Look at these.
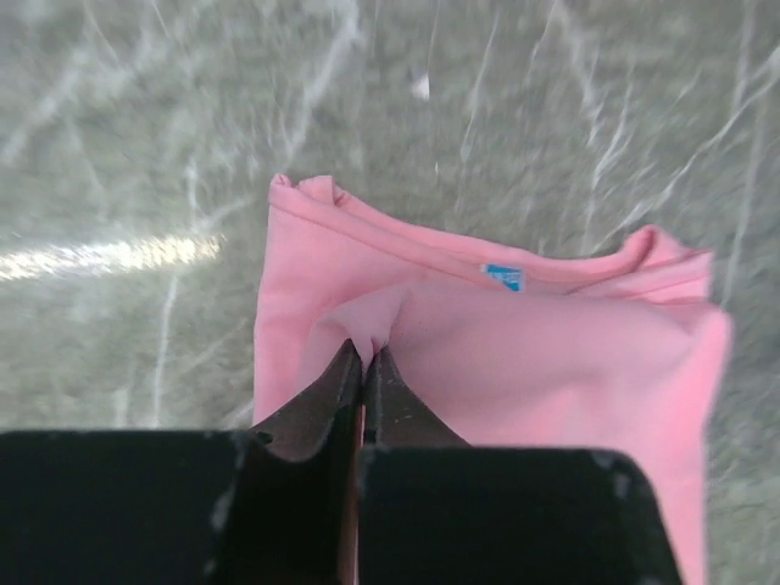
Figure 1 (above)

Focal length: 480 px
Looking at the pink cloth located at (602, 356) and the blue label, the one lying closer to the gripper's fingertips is the blue label.
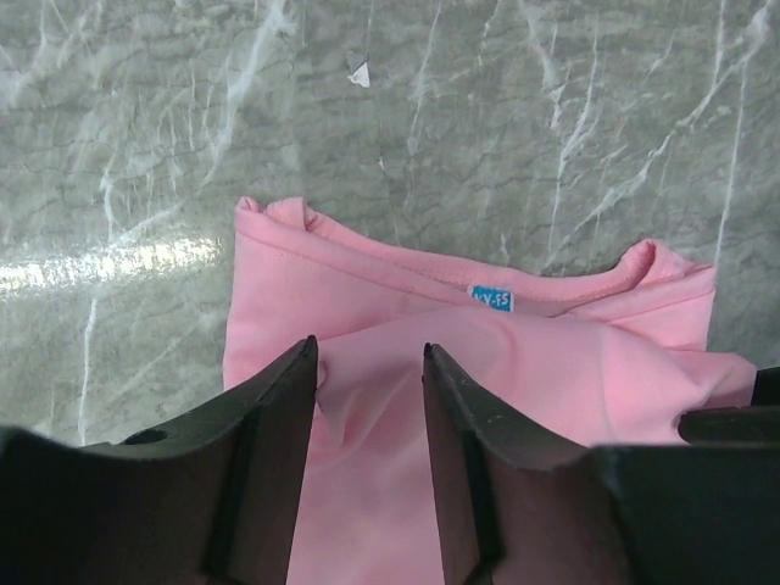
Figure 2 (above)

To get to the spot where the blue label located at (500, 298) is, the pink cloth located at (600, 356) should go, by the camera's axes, 40 mm left, 25 mm up and 15 mm forward.
